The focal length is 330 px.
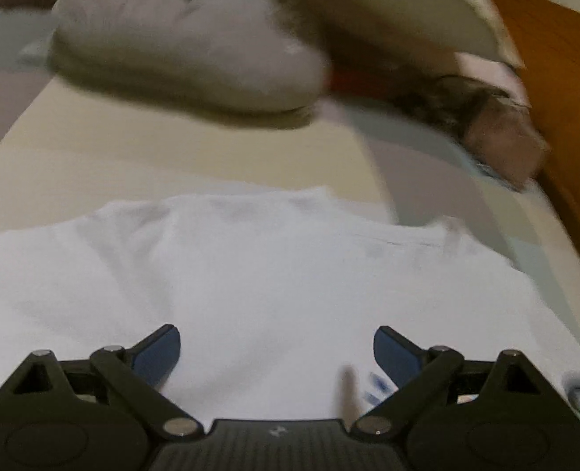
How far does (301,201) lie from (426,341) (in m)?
0.14

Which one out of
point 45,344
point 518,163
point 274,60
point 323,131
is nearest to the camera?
point 45,344

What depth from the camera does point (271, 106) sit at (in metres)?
0.30

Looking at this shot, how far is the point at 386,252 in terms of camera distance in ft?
0.84

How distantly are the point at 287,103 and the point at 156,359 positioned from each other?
0.862ft

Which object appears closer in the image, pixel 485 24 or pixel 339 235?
pixel 339 235

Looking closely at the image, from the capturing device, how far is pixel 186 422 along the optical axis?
0.197 feet

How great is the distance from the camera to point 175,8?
0.791ft

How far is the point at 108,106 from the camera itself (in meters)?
0.24

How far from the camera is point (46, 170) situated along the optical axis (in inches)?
6.88

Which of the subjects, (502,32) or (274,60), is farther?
(502,32)

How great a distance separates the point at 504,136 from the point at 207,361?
0.66 m

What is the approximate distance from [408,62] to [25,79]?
608 millimetres

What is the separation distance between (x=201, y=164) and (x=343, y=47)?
1.331ft

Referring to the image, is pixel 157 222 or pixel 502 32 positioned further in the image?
pixel 502 32

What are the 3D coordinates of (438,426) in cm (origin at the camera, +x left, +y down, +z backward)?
(-3.2, 4.0, -5.6)

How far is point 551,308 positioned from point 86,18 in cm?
64.9

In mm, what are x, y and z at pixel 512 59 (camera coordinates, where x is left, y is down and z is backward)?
(-389, -311, -413)

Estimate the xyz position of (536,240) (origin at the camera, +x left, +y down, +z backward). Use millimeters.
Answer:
(-449, 4, -476)

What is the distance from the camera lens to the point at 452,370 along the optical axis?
0.08 m

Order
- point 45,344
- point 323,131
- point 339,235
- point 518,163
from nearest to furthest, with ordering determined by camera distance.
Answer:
1. point 45,344
2. point 339,235
3. point 323,131
4. point 518,163

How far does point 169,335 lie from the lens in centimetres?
12.3

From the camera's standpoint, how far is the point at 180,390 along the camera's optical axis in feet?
0.44
